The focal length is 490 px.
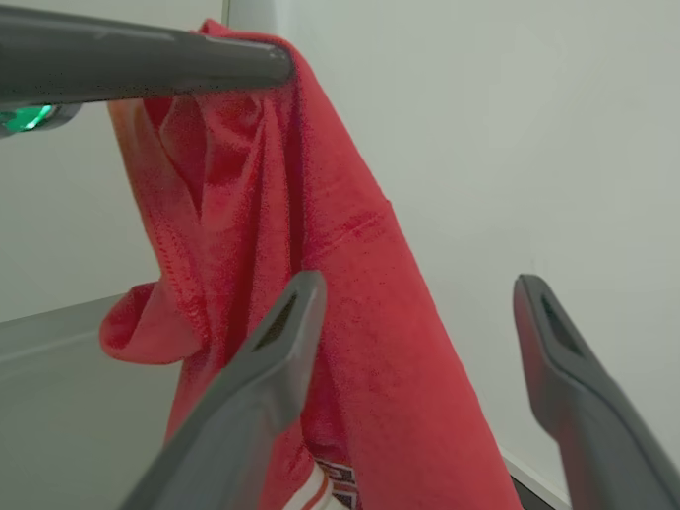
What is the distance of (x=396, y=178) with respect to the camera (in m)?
0.816

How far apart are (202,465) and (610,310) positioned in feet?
2.012

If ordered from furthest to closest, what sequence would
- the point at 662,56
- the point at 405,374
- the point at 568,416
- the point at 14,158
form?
the point at 14,158
the point at 662,56
the point at 405,374
the point at 568,416

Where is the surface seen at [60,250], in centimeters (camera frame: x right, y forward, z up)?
(-42.7, 81.1, 0.7)

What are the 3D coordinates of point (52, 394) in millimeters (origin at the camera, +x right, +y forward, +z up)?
(-398, 730, -195)

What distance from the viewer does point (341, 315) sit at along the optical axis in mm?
146

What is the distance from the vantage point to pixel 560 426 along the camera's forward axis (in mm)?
74

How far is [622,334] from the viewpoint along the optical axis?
55.4 cm

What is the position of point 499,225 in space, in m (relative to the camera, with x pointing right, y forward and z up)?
(0.230, 0.672, 0.043)

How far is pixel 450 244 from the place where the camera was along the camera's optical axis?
74.8cm

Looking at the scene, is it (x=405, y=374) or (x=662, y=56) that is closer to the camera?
(x=405, y=374)

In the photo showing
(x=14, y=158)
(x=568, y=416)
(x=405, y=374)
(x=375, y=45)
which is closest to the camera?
(x=568, y=416)

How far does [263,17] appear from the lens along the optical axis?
3.371 ft

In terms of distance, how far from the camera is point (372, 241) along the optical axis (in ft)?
0.473

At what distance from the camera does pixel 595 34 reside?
52.4 cm

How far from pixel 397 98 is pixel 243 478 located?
77.7cm

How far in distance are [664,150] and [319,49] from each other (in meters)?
0.642

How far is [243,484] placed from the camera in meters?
0.070

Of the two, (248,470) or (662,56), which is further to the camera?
(662,56)

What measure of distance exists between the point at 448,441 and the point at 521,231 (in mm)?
559

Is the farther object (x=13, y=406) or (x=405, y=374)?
(x=13, y=406)

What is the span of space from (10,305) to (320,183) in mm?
800

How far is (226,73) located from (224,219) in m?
0.040
